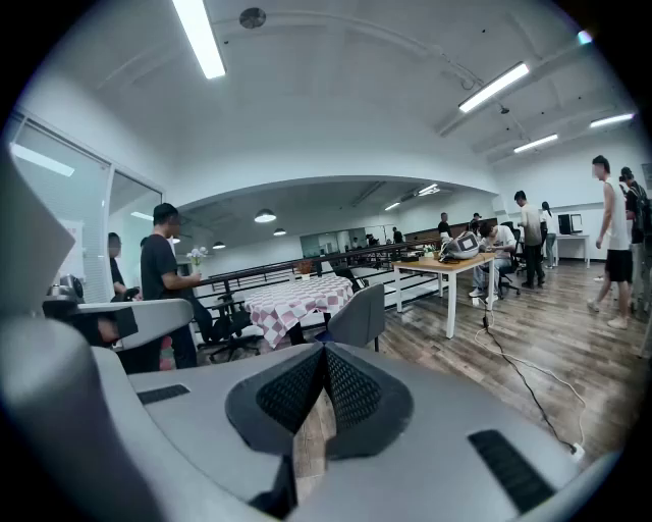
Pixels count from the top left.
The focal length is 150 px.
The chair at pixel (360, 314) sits 31.5 inches from the camera.
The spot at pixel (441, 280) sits 89.3 inches from the camera.
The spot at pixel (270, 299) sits 46.4 inches from the camera.
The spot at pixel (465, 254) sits 50.3 inches from the camera.
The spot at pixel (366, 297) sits 31.5 inches from the camera.
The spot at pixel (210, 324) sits 56.5 inches from the camera.
